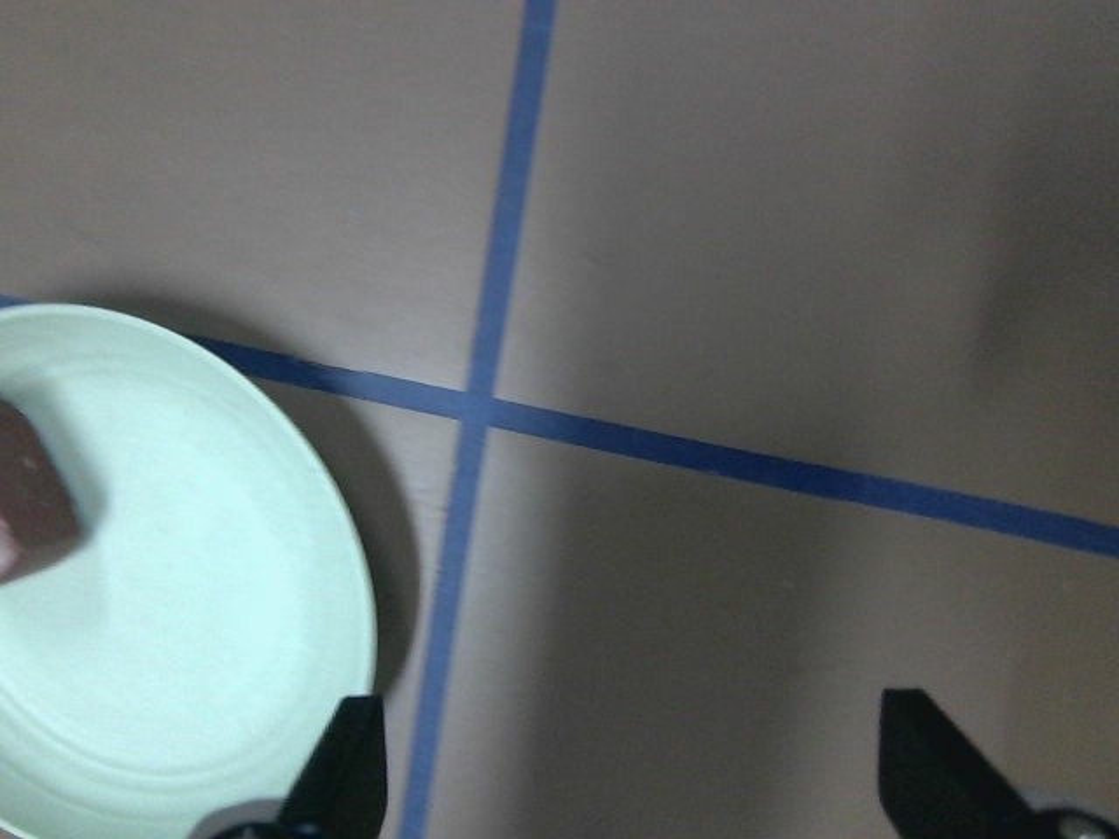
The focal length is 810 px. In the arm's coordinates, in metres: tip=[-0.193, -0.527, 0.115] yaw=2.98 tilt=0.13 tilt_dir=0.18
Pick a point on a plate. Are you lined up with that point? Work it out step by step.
Plate: at (180, 659)
Spot straight below the gripper: (644, 540)
Error right in the image ~ -0.170 m
Error up in the image ~ -0.049 m
Image right, in the arm's axes = (cos(yaw), sin(yaw)) = (cos(2.98), sin(2.98)) = (-0.987, 0.161)
Image up, in the arm's axes = (-sin(yaw), cos(yaw)) = (-0.161, -0.987)
Move = error right * image right + error up * image up = -0.170 * (-0.987, 0.161) + (-0.049) * (-0.161, -0.987) = (0.176, 0.021) m
New position = tip + move = (-0.193, -0.527) + (0.176, 0.021) = (-0.017, -0.506) m
Distance to move = sqrt(0.176**2 + 0.021**2) = 0.177 m
Lined up (within 0.02 m)? 0.177 >= 0.02, so no
